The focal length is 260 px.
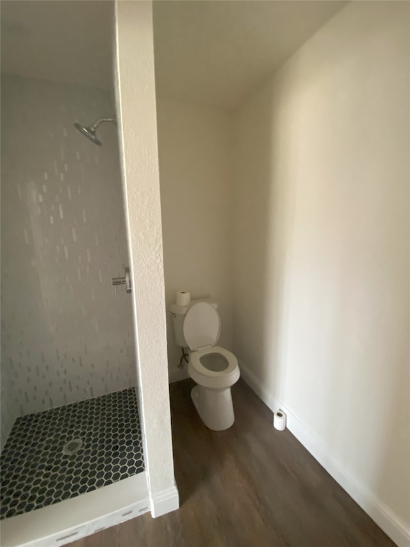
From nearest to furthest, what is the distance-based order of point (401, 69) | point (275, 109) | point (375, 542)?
1. point (401, 69)
2. point (375, 542)
3. point (275, 109)

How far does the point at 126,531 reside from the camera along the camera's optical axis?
1225 millimetres

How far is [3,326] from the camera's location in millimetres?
1731

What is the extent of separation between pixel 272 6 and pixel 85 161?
4.51 feet

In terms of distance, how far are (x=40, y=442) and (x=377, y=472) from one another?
1.94 metres

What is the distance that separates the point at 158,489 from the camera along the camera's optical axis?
1.27m

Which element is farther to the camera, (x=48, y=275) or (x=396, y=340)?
(x=48, y=275)

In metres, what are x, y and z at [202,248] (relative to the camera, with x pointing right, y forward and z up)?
(-0.03, 2.26, 0.22)

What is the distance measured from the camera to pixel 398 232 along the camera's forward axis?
105cm

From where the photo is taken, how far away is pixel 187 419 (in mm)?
1920

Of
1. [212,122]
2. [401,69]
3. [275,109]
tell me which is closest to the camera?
[401,69]

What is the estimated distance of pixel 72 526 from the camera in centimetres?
121

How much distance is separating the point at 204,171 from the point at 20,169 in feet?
4.22

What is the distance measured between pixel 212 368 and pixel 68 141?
1909 millimetres

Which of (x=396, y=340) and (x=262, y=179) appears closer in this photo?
(x=396, y=340)

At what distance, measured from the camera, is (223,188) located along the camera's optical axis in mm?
2246

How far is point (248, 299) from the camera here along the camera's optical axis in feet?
7.22

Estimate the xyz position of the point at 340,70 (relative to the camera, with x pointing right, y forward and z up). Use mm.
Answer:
(635, 1222, 948)

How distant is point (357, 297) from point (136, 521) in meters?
1.52

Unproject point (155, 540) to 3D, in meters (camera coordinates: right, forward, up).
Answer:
(-0.23, 1.19, -1.21)

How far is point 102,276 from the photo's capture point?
1960mm

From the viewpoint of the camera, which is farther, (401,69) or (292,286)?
(292,286)

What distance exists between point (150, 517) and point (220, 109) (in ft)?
8.79
